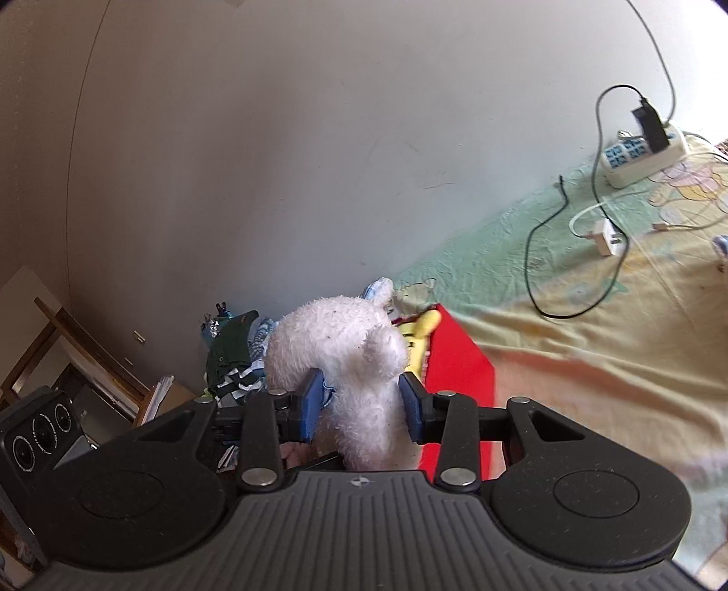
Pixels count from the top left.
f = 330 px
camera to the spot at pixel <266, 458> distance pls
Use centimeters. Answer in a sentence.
The spot at pixel <266, 458> lies at roughly 6.1 centimeters from the camera.

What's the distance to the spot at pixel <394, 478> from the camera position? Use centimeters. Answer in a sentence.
In camera coordinates, the spot at pixel <394, 478> has a depth of 5.7 centimeters.

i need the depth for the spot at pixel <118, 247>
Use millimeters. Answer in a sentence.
The depth of the spot at pixel <118, 247> is 1140 millimeters.

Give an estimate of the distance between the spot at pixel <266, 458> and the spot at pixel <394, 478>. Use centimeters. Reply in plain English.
Straight-line distance, the spot at pixel <266, 458> to the spot at pixel <394, 478>: 2.6 centimeters.

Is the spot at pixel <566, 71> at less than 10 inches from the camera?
no

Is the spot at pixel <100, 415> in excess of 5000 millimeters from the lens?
no

